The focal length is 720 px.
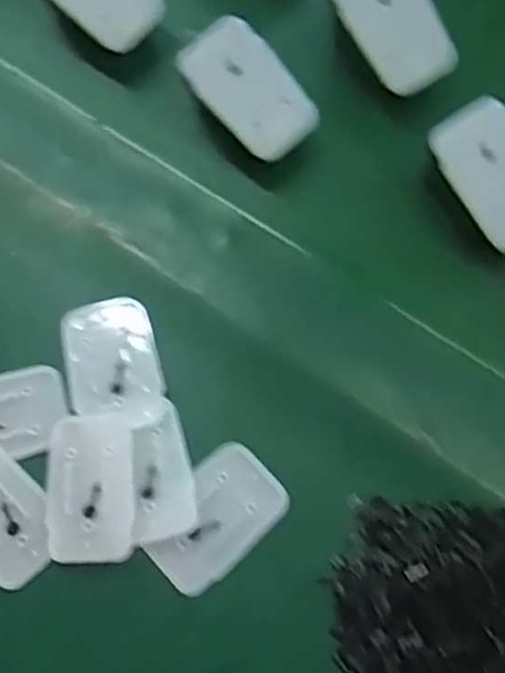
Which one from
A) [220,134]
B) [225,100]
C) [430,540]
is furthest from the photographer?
[220,134]

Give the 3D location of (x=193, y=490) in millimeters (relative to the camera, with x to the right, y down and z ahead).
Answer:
(-29, 76, 349)

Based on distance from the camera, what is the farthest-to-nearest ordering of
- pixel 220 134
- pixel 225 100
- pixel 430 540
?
1. pixel 220 134
2. pixel 225 100
3. pixel 430 540

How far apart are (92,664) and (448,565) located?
8.72 inches

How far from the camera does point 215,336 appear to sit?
40.5cm

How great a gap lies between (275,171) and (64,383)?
0.562 feet

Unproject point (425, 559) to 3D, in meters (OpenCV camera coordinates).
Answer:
(0.081, 0.104, 0.335)

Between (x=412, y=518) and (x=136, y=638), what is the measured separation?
0.190m

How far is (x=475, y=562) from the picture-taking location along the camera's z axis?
0.335m

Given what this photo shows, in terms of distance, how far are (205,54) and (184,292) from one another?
121 millimetres

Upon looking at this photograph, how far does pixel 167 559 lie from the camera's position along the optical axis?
34.0 cm

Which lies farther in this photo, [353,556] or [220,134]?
[220,134]

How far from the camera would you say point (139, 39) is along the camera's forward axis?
0.409m

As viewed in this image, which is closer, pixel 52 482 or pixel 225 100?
pixel 52 482

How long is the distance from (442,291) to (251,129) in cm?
13.4

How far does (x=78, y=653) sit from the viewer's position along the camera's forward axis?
41.5 centimetres

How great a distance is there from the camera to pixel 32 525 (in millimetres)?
349

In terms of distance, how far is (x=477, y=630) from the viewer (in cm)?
32.8

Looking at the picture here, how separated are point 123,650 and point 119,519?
12.7cm

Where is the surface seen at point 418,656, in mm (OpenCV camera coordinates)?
(76, 146, 323)

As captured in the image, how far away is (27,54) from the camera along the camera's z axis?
476 millimetres

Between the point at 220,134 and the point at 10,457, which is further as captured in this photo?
the point at 220,134

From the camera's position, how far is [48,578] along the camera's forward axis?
41.7cm
